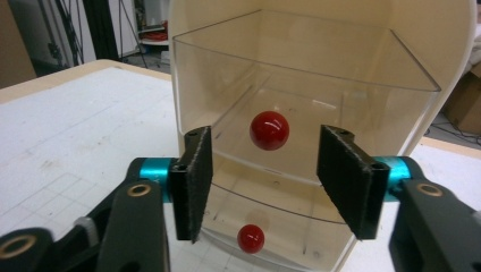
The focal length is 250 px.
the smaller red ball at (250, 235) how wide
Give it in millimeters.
Maybe 16 mm.

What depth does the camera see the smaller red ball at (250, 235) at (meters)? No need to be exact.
Its depth is about 0.15 m.

